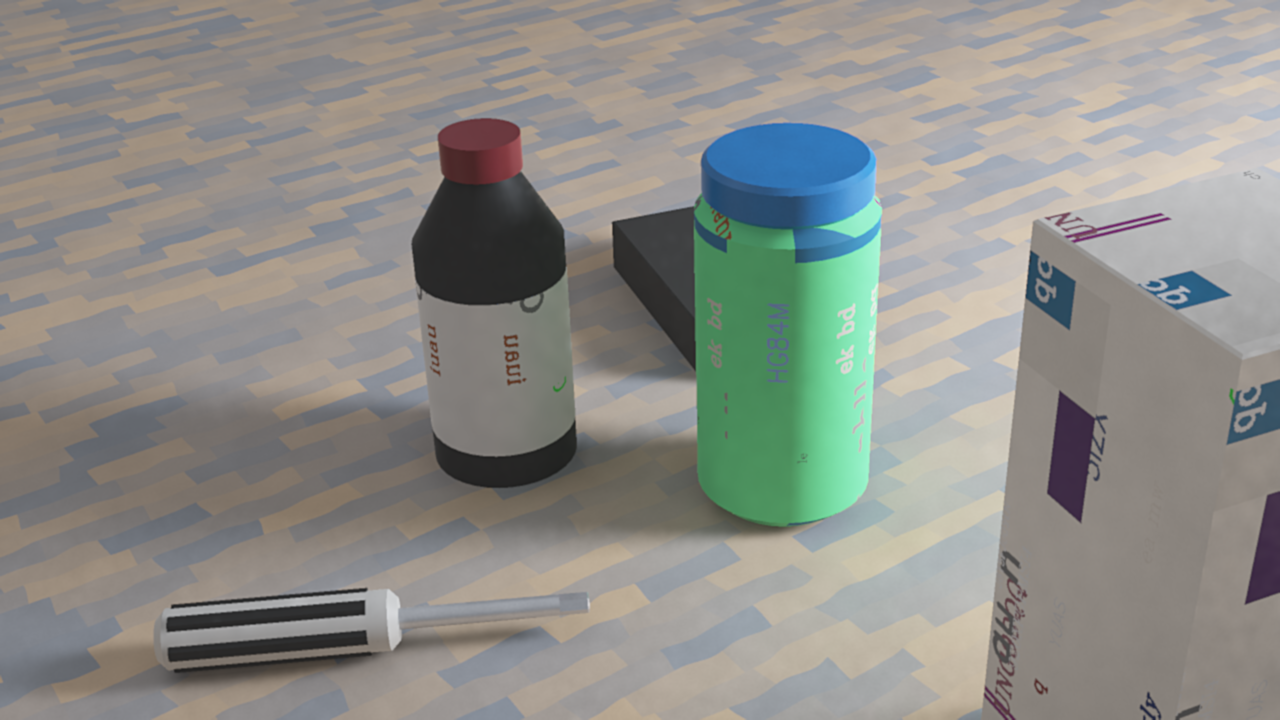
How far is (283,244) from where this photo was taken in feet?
2.669

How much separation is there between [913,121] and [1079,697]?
1.789ft

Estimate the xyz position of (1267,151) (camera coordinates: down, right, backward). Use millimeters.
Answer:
(-114, 342, -876)

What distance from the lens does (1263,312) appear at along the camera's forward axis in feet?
1.175

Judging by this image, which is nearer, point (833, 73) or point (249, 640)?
point (249, 640)

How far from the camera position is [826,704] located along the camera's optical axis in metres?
0.514

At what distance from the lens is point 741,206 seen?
53.2cm

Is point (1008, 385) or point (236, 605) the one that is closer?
point (236, 605)

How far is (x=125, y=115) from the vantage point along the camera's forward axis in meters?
0.973

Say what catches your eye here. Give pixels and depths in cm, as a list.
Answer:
- jar (785,320): 54.5 cm

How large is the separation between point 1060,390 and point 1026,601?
0.071 metres

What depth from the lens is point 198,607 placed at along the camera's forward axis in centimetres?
53.3

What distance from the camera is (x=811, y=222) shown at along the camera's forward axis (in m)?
0.530

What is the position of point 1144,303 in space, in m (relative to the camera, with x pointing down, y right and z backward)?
(-0.013, 0.116, -0.369)

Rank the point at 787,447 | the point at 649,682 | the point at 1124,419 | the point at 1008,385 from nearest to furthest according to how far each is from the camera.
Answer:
the point at 1124,419, the point at 649,682, the point at 787,447, the point at 1008,385

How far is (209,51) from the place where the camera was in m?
1.067

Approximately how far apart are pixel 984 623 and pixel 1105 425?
0.553 feet

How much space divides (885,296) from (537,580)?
254 millimetres
